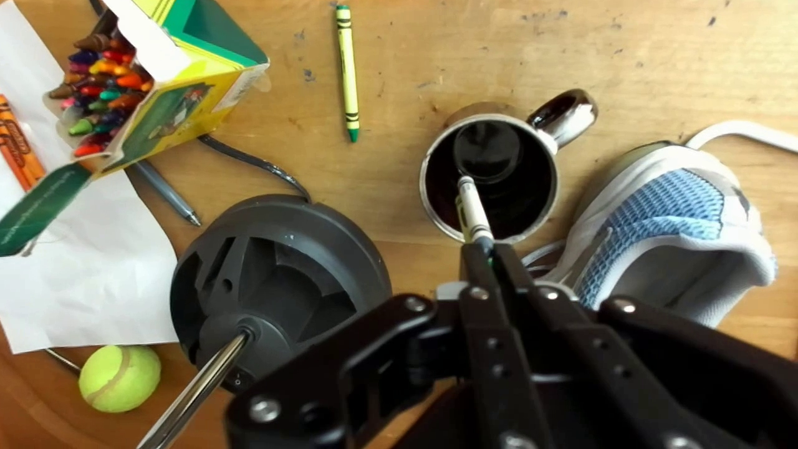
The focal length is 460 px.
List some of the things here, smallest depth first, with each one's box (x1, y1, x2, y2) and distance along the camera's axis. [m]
1. orange crayon: [116, 72, 145, 90], 0.223 m
2. blue white sneaker: [541, 142, 777, 327], 0.228 m
3. yellow green crayon box: [0, 0, 269, 256], 0.242 m
4. metallic mug: [420, 89, 598, 244], 0.281 m
5. green crayon: [336, 5, 360, 142], 0.304 m
6. gray pen: [132, 160, 201, 226], 0.365 m
7. orange crayon: [0, 95, 45, 191], 0.371 m
8. yellow tennis ball: [79, 345, 161, 413], 0.398 m
9. white paper sheet: [0, 1, 177, 354], 0.413 m

